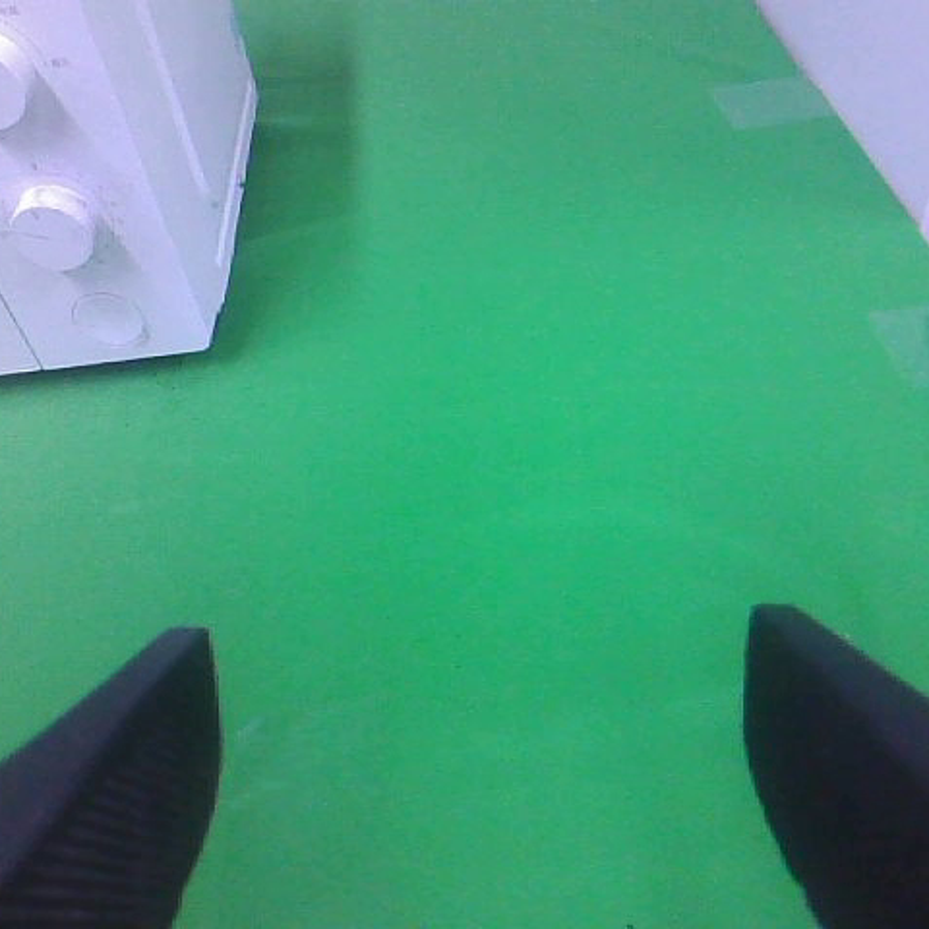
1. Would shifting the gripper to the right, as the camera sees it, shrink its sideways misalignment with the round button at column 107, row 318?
No
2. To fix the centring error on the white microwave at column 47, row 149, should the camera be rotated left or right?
Left
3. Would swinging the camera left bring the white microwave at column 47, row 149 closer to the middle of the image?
Yes
